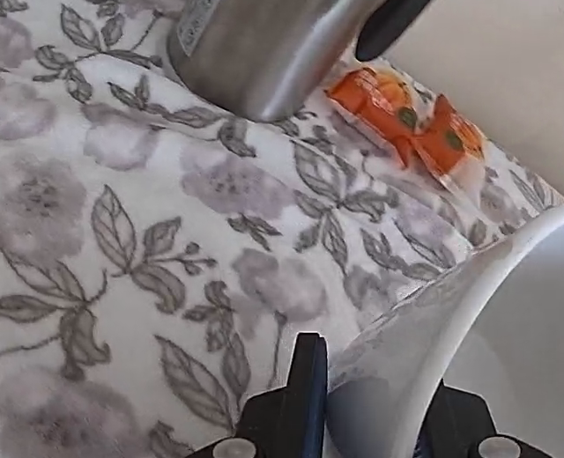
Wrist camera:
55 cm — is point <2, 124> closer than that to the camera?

yes

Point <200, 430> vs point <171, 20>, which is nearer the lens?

point <200, 430>

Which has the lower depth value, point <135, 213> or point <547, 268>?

point <547, 268>

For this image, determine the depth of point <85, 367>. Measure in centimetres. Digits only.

26.0

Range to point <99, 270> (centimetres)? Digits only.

29.1

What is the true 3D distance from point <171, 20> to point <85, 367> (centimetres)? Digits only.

29.2

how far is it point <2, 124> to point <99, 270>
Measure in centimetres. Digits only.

10.8

